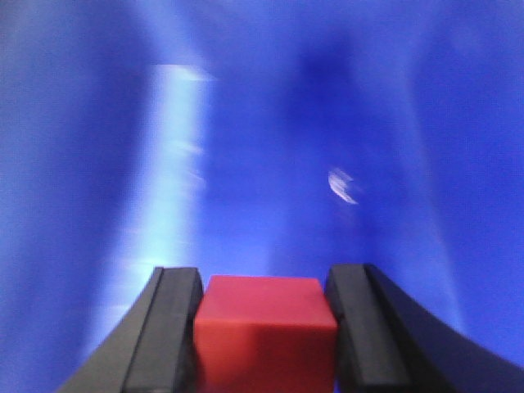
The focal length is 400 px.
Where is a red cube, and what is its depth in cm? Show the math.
Location: (266, 329)
Edges: (194, 334), (336, 334)
Size in the image = 336 - 194 = 142 px
Physical size ≈ 3.1 cm
Depth = focal length · physical size / size in the image = 400 · 3.1 / 142 = 8.7 cm
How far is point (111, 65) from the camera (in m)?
0.399
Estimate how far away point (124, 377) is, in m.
0.070
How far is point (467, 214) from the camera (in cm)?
32.2
